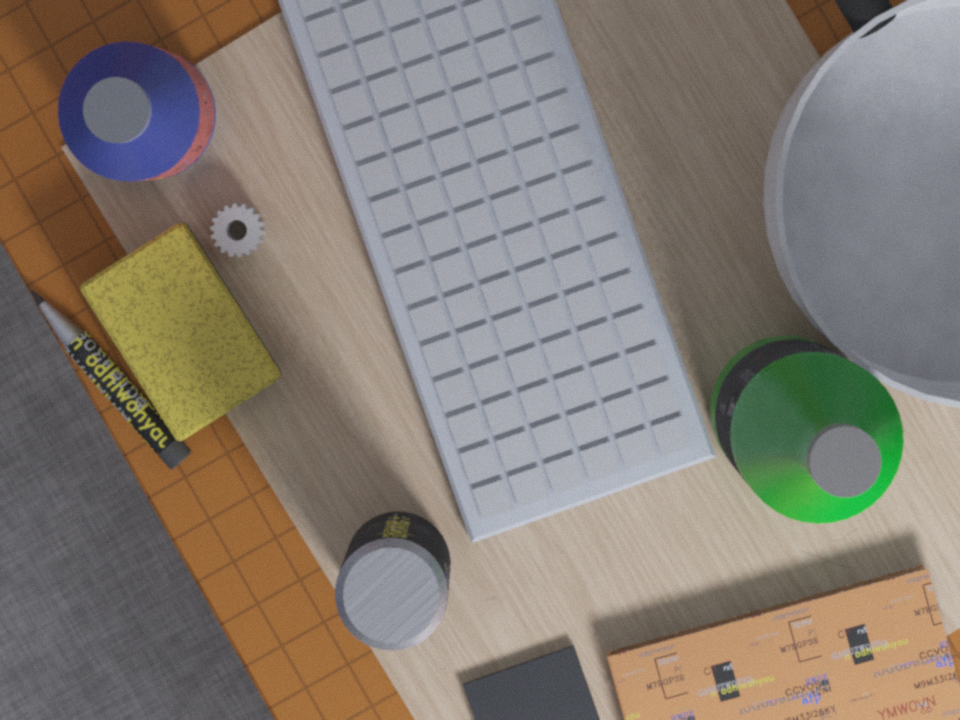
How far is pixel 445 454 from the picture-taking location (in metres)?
1.775

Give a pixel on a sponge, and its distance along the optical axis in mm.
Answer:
[181,331], 1752 mm

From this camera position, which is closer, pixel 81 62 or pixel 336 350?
pixel 81 62

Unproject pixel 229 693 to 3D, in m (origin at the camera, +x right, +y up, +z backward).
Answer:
(-0.184, -0.245, -2.602)

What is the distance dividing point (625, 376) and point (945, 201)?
0.183m

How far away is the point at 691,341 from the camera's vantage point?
1.785 metres

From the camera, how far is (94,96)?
1611 millimetres

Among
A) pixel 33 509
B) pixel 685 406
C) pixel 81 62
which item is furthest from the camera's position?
pixel 33 509

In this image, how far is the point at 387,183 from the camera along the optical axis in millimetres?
1764

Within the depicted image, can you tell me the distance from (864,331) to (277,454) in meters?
0.302

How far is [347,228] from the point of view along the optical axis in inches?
70.17

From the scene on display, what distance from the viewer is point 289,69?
69.99 inches

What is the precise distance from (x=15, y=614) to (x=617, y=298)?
0.952 metres

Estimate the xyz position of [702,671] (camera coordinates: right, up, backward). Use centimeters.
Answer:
(11.1, -15.6, -177.7)

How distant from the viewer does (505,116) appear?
1.762 metres

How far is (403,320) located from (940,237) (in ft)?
0.894

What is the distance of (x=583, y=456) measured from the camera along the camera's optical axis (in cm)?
177.2

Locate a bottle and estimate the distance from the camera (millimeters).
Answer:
(136, 112), 1612 millimeters

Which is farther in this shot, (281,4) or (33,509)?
(33,509)
